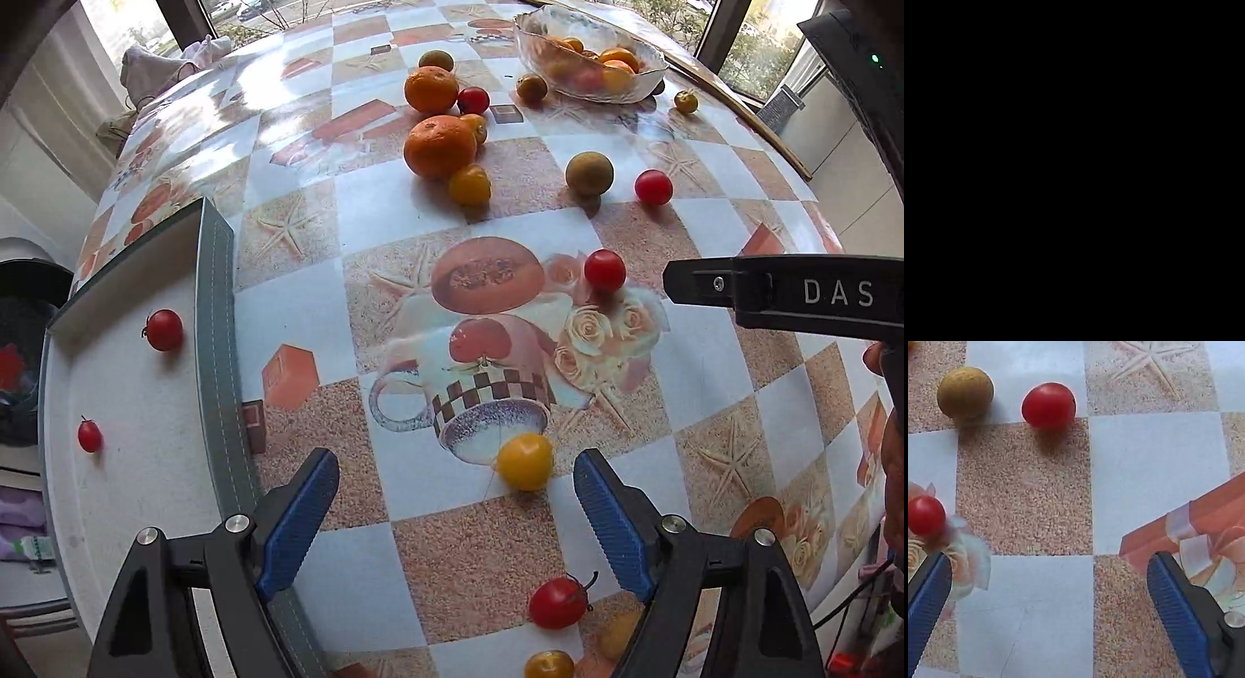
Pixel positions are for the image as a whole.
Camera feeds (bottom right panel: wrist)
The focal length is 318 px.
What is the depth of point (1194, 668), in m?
0.065
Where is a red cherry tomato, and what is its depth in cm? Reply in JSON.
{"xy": [924, 515], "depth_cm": 13.5}
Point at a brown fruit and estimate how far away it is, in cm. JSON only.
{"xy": [965, 393], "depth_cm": 13.6}
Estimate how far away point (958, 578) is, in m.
0.142
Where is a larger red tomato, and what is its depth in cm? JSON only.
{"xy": [1049, 406], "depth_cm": 13.2}
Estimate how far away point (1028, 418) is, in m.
0.138
